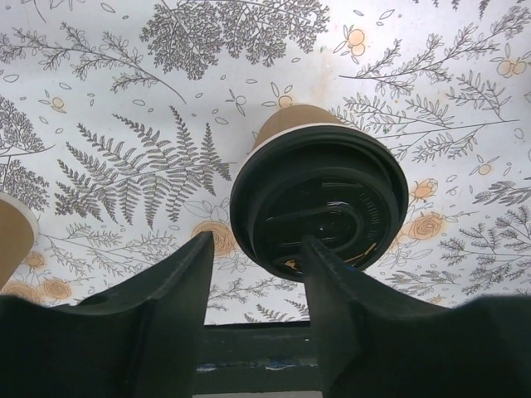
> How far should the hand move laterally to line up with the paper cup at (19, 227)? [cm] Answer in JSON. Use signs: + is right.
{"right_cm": -19.4}
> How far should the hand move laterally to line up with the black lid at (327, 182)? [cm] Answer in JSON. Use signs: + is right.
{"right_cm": 2.9}
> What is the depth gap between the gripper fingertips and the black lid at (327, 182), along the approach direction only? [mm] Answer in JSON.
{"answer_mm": 8}
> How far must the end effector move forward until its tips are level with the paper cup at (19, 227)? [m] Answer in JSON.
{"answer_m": 0.069}
